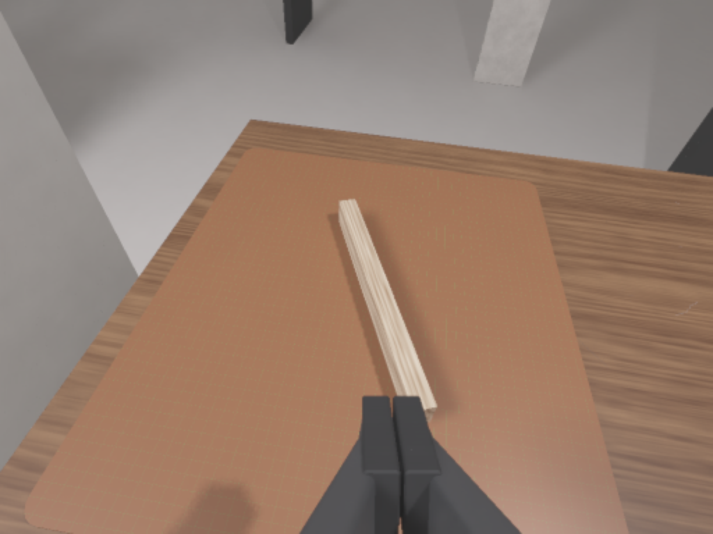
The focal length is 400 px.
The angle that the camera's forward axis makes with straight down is 43°.
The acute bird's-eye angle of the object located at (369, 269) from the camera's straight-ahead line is 17°.
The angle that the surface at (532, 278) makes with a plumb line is 90°.
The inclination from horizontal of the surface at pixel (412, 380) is 0°.
